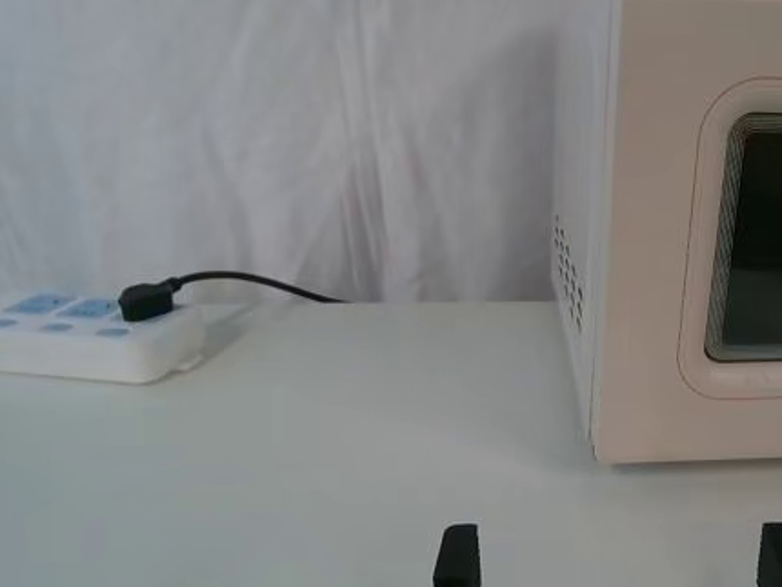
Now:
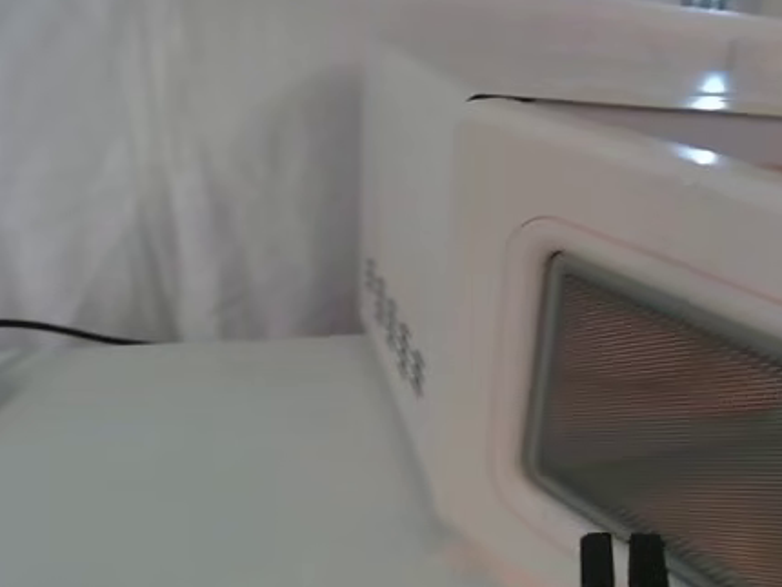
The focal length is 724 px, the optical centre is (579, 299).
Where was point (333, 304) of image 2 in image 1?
[525, 273]
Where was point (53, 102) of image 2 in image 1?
[282, 79]
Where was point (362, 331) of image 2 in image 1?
[552, 297]
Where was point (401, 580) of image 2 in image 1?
[571, 524]
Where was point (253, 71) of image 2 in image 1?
[451, 40]
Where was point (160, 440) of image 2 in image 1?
[354, 381]
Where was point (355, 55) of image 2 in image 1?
[547, 18]
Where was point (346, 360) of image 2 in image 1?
[532, 322]
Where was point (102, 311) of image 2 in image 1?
[318, 275]
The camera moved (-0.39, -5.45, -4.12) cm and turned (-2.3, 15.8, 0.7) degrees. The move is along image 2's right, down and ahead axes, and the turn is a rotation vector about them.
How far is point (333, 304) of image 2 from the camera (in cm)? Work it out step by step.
In image 1: (525, 273)
Lens distortion: small
With the camera's turn undone = (525, 273) rotated by (2.3, -15.8, -0.7) degrees = (314, 243)
Disparity in y = 243 − 304 = -61 px
Pixels from centre = 243 − 299 = -56 px
Depth = (focal length × move down − pixels from centre × move ahead) / disparity = (724 × (-5.45) − (-56) × (-4.12)) / (-61) = (-3945.8 − 230.72) / (-61) = -4176.52 / (-61) = 68.5 cm
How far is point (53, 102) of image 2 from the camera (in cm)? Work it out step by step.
In image 1: (282, 79)
Lens distortion: small
With the camera's turn undone = (282, 79) rotated by (2.3, -15.8, -0.7) degrees = (0, 10)
Disparity in y = 10 − 102 = -92 px
Pixels from centre = 10 − 299 = -289 px
Depth = (focal length × move down − pixels from centre × move ahead) / disparity = (724 × (-5.45) − (-289) × (-4.12)) / (-92) = (-3945.8 − 1190.68) / (-92) = -5136.48 / (-92) = 55.8 cm
